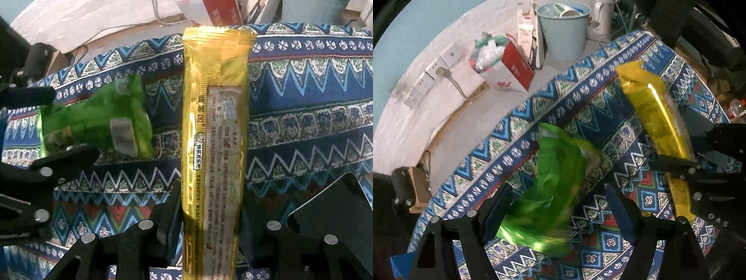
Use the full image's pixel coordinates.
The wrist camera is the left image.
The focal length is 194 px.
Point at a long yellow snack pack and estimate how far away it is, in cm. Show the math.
Location: (215, 157)
Edge pixels: (181, 174), (244, 177)
Apparent size = √((244 - 181)² + (177 - 174)²) = 63 px
Actual size ≈ 3.1 cm
Depth = focal length × actual size / apparent size = 194 × 3.1 / 63 = 9.5 cm
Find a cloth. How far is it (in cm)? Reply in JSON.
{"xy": [328, 126], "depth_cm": 15.4}
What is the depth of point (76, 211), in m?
0.17
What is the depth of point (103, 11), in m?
0.55
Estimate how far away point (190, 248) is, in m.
0.10
